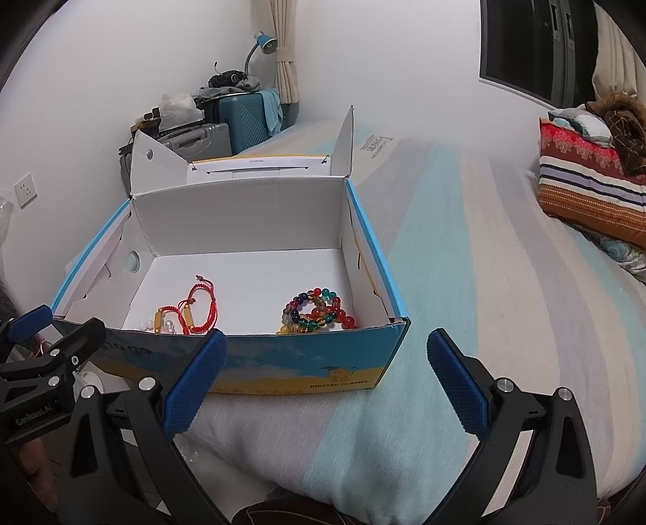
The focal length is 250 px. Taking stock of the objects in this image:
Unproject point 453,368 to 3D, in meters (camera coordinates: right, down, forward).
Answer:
(0.047, 0.040, 0.080)

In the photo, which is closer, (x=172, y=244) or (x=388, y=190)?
(x=172, y=244)

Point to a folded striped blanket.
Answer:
(586, 190)

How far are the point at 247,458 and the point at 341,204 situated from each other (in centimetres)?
32.7

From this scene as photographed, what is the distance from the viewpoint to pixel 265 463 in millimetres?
161

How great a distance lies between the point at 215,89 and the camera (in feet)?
2.73

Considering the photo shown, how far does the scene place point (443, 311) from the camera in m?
0.30

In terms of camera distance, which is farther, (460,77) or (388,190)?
(460,77)

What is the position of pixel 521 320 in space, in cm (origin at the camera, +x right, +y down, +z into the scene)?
(28.0, 8.5, 27.8)

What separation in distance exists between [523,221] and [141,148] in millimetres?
930

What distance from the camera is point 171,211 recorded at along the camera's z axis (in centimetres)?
31.3

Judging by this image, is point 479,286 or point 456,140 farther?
point 456,140

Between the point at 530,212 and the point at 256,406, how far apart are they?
906 millimetres

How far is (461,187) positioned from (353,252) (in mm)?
611

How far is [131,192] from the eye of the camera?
0.28 metres

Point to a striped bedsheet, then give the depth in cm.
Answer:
(464,283), 34.1 cm

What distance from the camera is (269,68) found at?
1.05 m

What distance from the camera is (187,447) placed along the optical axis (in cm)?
15.9

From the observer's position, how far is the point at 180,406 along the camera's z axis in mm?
58
